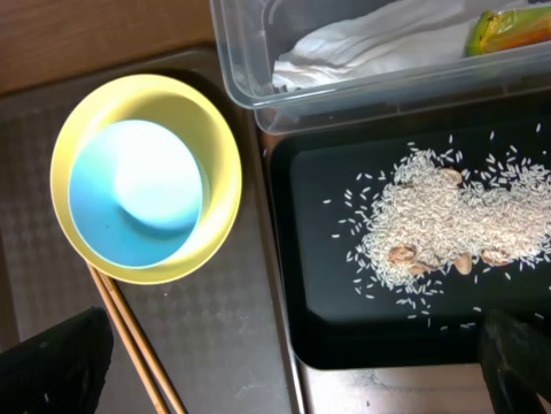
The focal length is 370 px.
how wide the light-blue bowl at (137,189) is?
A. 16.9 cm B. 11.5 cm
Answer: B
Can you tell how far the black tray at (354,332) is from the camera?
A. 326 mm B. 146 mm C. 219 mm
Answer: A
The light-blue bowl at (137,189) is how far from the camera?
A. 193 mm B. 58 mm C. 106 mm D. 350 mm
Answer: D
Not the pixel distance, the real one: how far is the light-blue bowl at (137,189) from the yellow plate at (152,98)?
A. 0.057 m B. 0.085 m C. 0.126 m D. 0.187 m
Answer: B
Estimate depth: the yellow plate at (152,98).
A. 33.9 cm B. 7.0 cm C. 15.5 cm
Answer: A
